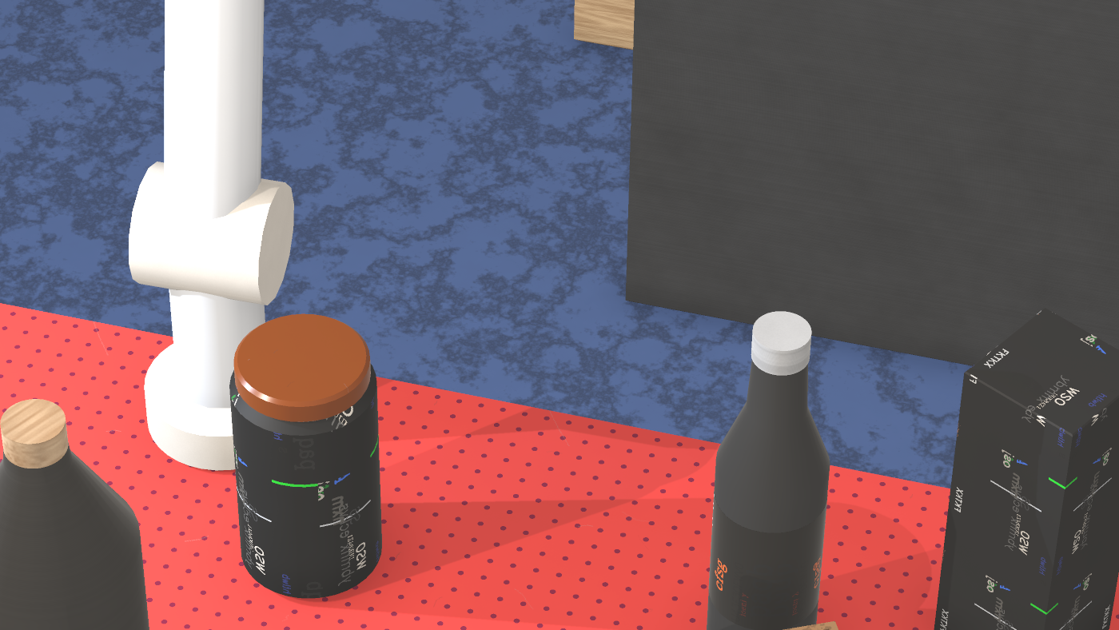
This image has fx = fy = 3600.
The jar near (306, 456) sits 1.92 meters from the camera.
The distance from the camera to the bottle near (770, 492) is 1.87 meters.
The spot at (204, 349) lies at roughly 2.04 meters from the camera.
The bottle near (770, 492) and the jar near (306, 456) are 0.25 meters apart.
